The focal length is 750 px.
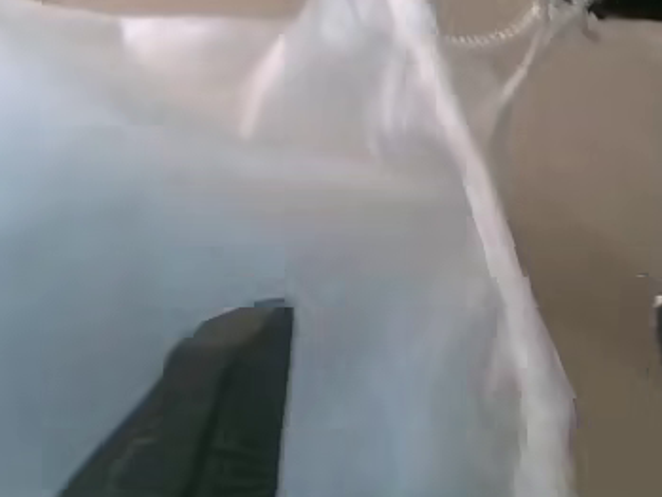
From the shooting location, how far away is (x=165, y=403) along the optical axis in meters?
0.072

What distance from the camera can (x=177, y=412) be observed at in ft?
0.229

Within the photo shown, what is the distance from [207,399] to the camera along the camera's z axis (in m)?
0.071

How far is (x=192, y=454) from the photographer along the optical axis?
0.213ft

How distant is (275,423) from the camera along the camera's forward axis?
86 millimetres
